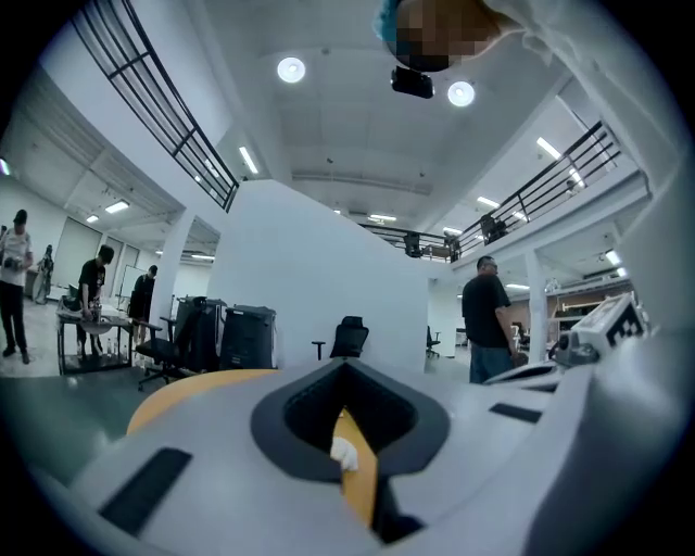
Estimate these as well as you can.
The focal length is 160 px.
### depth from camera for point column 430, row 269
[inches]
Maybe 171.3 inches.

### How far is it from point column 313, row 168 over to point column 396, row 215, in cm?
403.6 centimetres

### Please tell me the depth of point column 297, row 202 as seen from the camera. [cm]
It's roughly 273.5 centimetres from the lens.

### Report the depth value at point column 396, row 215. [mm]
It's about 6957 millimetres away.

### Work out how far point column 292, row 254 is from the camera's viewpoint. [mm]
It's about 2515 millimetres away.

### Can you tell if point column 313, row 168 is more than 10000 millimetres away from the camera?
No

